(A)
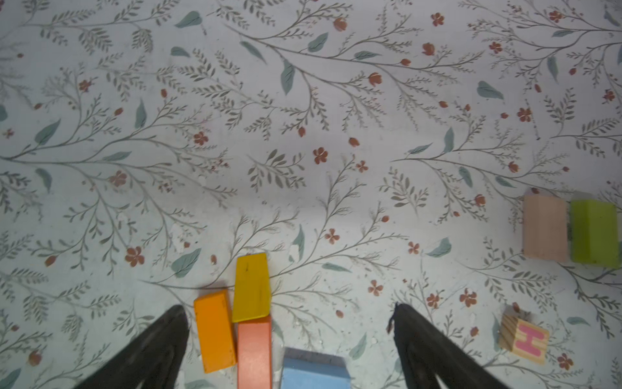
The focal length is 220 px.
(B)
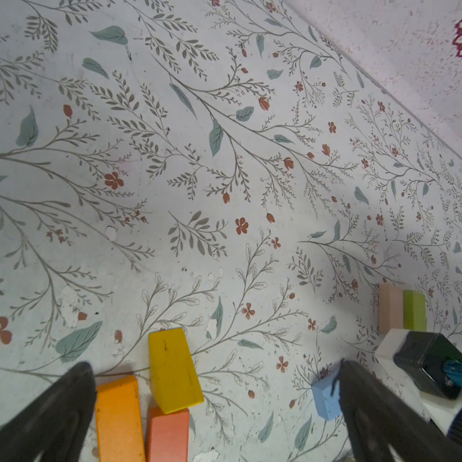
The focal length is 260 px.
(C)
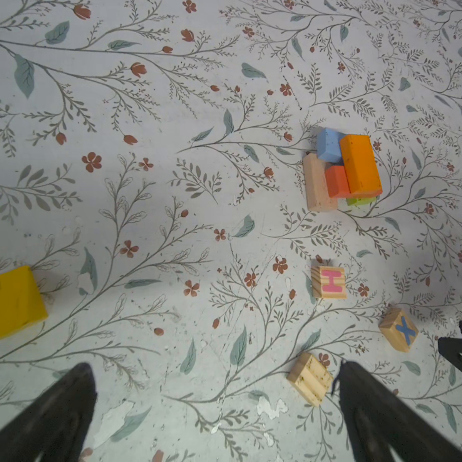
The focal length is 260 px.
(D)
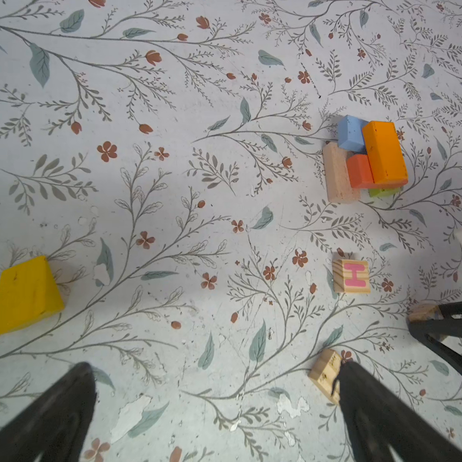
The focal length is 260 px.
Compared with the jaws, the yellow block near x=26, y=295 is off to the left.
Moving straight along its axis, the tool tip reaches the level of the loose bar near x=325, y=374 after 8 cm.
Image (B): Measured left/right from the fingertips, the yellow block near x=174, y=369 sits 3 cm to the left.
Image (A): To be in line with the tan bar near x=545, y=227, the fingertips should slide 25 cm to the right.
